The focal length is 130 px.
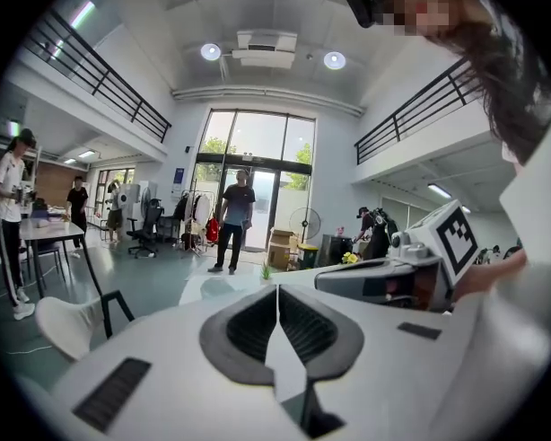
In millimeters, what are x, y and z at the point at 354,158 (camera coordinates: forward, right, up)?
(3455, 2358, 1840)

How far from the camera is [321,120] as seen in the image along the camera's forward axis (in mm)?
3387

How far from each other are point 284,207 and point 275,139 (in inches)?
79.48

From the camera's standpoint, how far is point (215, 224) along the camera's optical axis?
10.825 feet

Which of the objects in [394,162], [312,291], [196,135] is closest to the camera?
[312,291]

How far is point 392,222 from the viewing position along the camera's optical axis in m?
1.952

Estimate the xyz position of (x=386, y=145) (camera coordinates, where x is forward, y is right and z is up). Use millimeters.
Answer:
(2383, 2605, 1771)

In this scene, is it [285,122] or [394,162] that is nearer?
[394,162]

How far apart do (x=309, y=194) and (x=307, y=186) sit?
0.280m

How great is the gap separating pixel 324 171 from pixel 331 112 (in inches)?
81.98

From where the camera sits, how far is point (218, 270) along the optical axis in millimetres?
2201

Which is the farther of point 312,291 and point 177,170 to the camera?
point 177,170

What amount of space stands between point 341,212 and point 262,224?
7.205 feet

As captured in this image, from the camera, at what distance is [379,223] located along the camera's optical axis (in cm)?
203.5

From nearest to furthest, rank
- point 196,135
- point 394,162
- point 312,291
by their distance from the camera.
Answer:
point 312,291, point 394,162, point 196,135

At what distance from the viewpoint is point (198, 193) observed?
129.65 inches

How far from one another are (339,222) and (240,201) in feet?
8.846

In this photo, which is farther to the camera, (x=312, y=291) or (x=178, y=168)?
(x=178, y=168)

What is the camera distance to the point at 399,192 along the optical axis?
3.556 m

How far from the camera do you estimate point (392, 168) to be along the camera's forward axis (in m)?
2.143

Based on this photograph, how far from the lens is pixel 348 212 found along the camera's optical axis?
11.362 feet

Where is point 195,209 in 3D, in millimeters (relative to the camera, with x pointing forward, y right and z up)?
(2981, -1942, 258)

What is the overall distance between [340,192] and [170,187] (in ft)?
15.782
